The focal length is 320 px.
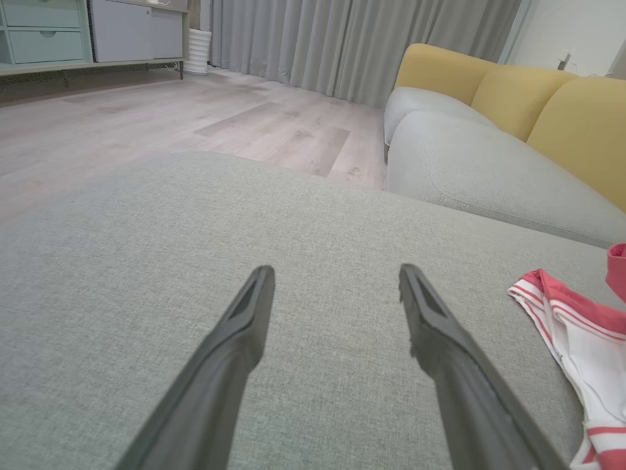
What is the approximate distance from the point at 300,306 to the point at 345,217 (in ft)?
0.49

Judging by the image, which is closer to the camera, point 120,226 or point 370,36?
point 120,226

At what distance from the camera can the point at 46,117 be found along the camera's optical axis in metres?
1.48

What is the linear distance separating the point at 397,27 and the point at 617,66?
7.408 ft

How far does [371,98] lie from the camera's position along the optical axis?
350.2cm

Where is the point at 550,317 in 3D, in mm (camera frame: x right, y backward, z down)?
(194, -241, 67)

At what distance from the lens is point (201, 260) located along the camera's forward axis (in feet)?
0.84

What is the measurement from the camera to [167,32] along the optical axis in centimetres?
238.4

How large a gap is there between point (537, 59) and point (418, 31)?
130.7cm

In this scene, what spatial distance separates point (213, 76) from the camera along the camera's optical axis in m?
3.10

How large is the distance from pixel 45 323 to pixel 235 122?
1908mm

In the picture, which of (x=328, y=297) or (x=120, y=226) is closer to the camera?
(x=328, y=297)

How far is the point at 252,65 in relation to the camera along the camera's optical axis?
11.897ft

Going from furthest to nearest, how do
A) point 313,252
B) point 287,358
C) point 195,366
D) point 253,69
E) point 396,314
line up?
point 253,69
point 313,252
point 396,314
point 287,358
point 195,366

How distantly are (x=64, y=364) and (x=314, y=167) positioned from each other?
4.740 feet

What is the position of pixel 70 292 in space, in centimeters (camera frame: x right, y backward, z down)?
(-16.0, -21.5, 3.8)

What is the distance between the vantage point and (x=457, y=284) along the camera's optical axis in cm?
27.3

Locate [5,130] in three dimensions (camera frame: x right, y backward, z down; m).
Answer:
(-1.205, -1.288, -0.411)

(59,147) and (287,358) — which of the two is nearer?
(287,358)

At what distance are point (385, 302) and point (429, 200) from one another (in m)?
0.48

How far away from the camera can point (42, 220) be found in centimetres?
28.4

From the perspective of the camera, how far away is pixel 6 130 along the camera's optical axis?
1290 mm

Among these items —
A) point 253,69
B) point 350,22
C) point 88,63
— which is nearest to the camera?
point 88,63
